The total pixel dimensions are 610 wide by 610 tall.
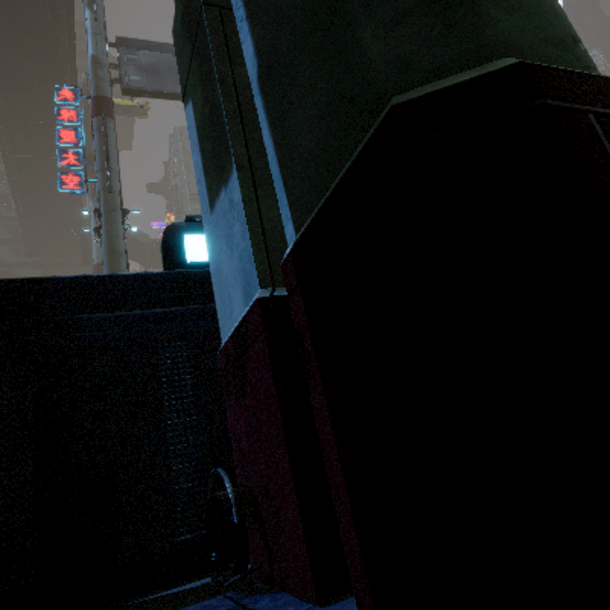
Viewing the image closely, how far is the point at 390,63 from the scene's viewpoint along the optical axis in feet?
3.68

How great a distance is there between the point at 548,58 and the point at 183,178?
6868 centimetres

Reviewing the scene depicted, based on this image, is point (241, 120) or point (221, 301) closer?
point (241, 120)

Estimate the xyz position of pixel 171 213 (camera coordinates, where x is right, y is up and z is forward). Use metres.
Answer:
(-19.27, 13.49, 69.63)

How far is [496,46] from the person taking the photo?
1066 millimetres

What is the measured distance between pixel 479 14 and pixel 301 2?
2.11ft

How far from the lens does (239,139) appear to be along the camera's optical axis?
2.34m

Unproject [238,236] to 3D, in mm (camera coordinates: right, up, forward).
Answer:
(-319, 338, 2309)

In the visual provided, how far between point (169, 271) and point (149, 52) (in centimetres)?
2370

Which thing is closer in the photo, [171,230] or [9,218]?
[171,230]

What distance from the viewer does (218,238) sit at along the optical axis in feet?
8.69

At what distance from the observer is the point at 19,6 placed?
27894 mm

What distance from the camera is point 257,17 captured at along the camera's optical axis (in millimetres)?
1849

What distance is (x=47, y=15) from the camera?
94.4 feet

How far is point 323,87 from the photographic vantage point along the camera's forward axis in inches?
55.4

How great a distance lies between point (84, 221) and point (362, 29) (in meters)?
55.1

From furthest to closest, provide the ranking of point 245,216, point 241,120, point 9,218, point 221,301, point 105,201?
point 9,218
point 105,201
point 221,301
point 241,120
point 245,216

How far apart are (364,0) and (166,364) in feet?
8.47

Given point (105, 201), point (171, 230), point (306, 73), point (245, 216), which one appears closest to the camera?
point (306, 73)

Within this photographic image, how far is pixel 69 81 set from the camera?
34224 mm

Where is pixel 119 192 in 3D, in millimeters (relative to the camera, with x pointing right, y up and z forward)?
(-7086, 4389, 18432)

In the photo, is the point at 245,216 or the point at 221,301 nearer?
the point at 245,216

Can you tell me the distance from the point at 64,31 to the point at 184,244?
3492 centimetres
